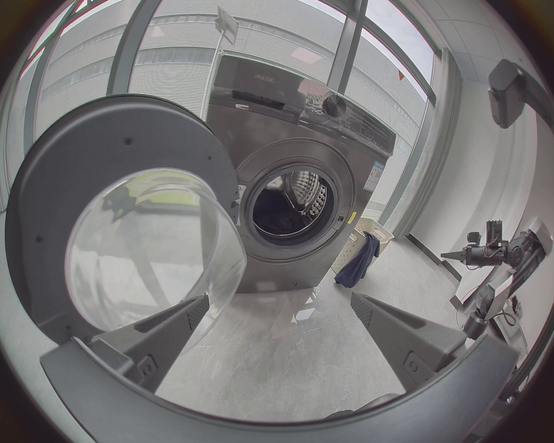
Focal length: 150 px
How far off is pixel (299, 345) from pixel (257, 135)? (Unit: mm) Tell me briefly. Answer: distance from pixel (257, 135) to pixel (299, 345) is roughly 768 mm
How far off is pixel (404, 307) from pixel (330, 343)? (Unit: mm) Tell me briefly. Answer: distance from pixel (330, 343) to pixel (404, 307) is roughly 712 mm
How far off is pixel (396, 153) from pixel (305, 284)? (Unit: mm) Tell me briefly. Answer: distance from pixel (305, 284) to pixel (396, 153) is roughly 1838 mm
